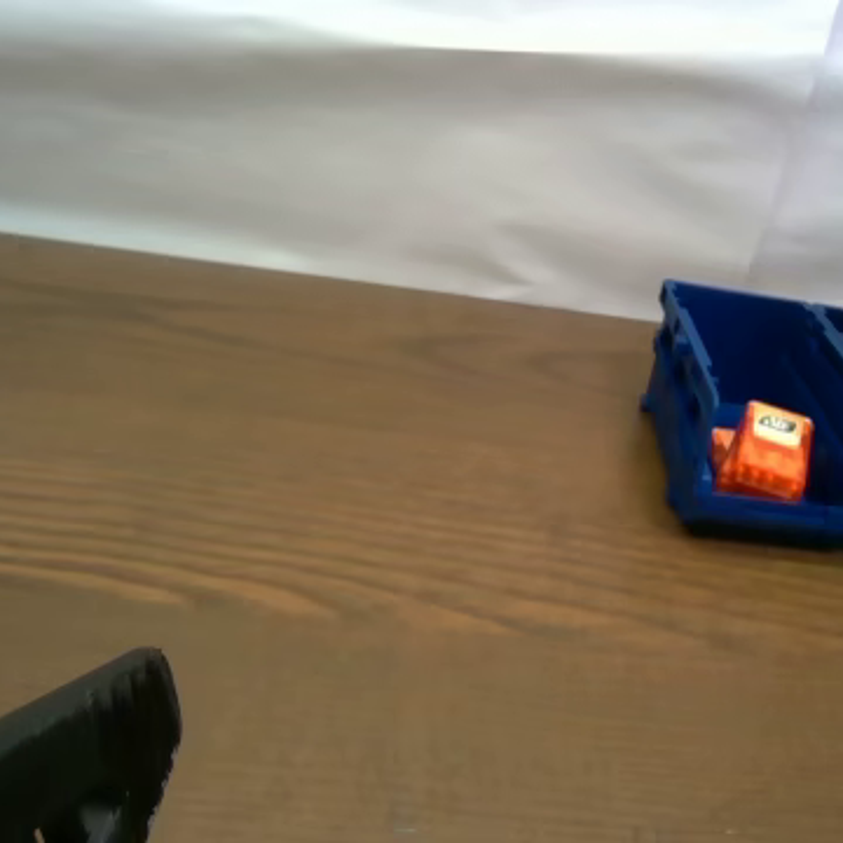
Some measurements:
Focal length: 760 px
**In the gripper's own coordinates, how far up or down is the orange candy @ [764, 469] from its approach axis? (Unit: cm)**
down: 11.9

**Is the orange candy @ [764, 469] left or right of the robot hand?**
right

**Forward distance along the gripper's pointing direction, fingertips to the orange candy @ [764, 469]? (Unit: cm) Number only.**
27.1

